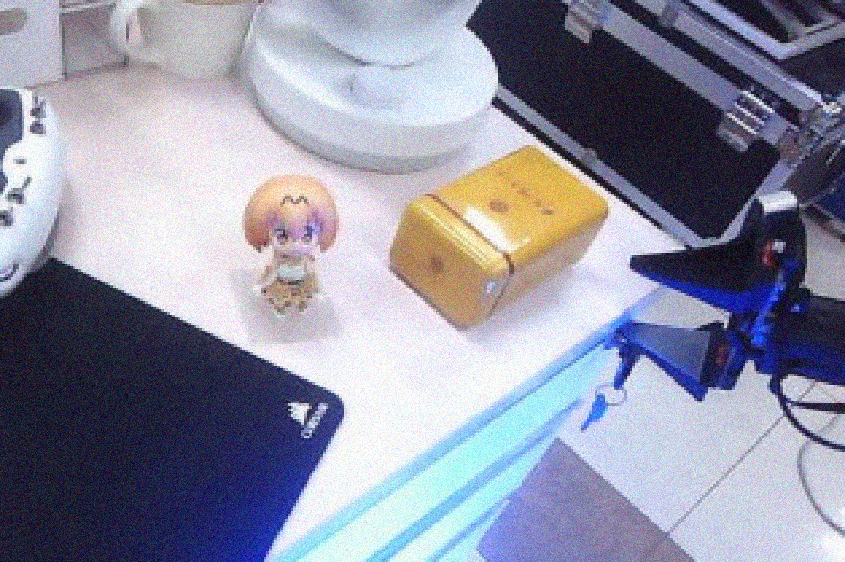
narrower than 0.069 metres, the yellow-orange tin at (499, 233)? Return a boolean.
false

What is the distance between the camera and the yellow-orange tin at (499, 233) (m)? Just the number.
0.544

